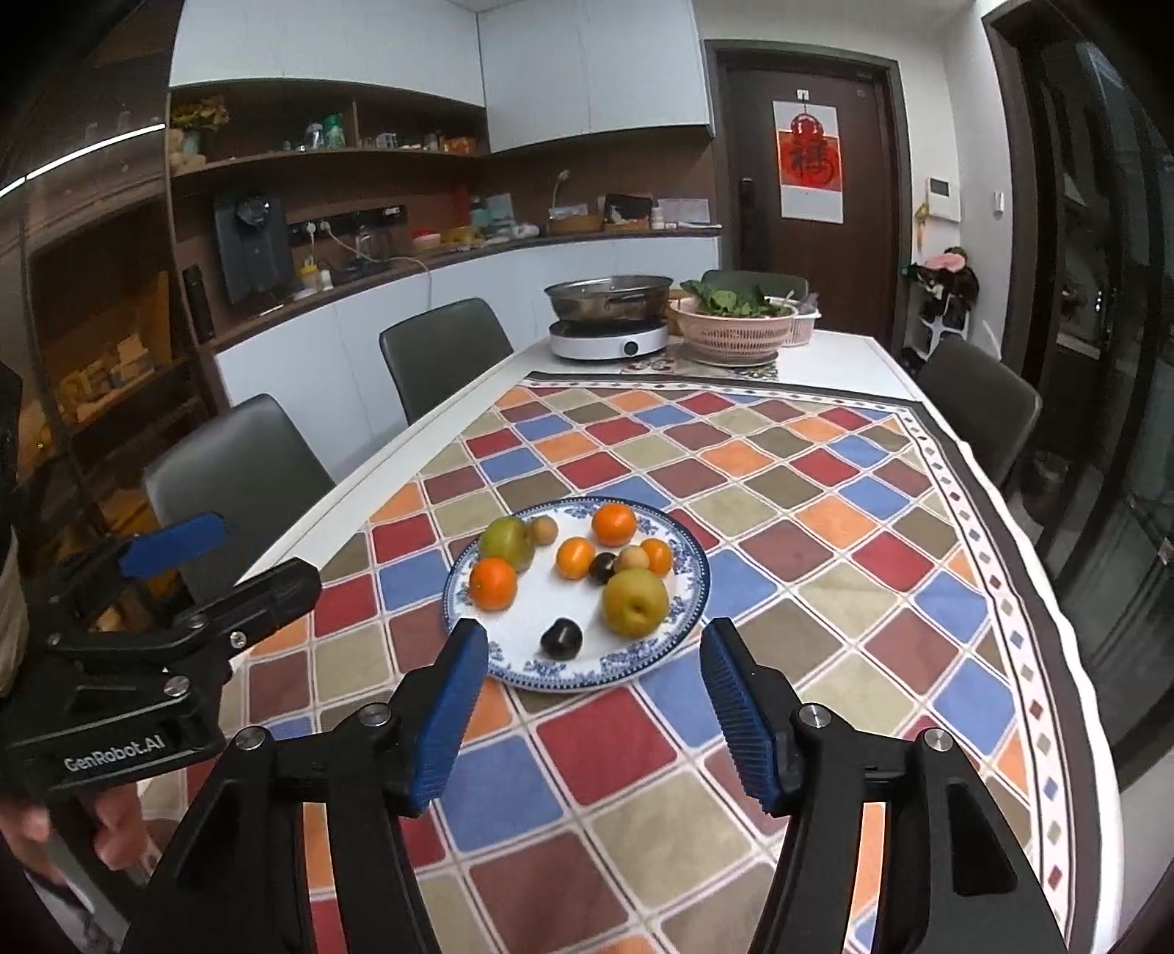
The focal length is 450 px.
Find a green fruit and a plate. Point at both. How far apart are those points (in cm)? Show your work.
Green fruit: at (507, 538), depth ≈ 36.7 cm
Plate: at (609, 657), depth ≈ 29.9 cm
Difference across the image ≈ 11.3 cm
Depth difference = 36.7 - 29.9 = 6.8 cm
Distance = √(difference across the image² + depth difference²) = √(11.3² + 6.8²) = 13.2 cm
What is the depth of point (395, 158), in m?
1.291
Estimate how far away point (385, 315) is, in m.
1.163
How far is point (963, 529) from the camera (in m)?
0.365
